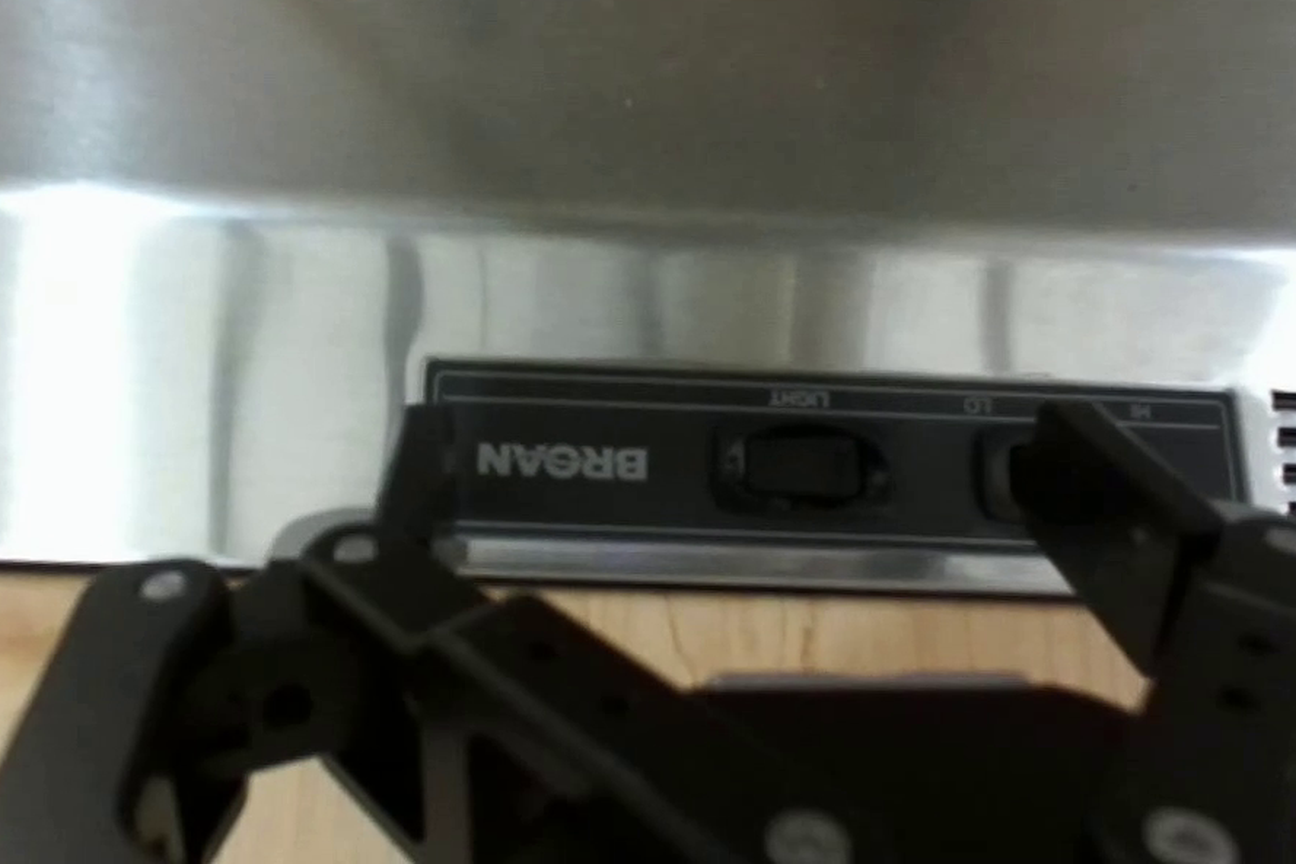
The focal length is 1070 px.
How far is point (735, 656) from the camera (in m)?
0.181
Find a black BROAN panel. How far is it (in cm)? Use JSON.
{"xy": [566, 515], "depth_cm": 18.2}
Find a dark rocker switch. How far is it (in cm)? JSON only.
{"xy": [805, 466], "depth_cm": 18.4}
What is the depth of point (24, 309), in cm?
18.5
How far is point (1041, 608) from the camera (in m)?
0.186
